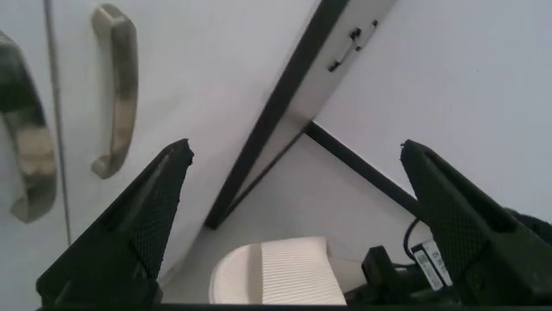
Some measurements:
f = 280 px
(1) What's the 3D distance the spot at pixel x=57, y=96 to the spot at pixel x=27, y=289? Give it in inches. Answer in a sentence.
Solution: Measured in 3D, the distance from the spot at pixel x=57, y=96 to the spot at pixel x=27, y=289 is 6.6 inches.
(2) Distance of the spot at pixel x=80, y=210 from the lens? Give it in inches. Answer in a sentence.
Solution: As far as I can tell, the spot at pixel x=80, y=210 is 9.3 inches from the camera.
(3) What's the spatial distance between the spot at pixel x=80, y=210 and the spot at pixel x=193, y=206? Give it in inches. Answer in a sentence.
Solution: The real-world distance between the spot at pixel x=80, y=210 and the spot at pixel x=193, y=206 is approximately 11.1 inches.
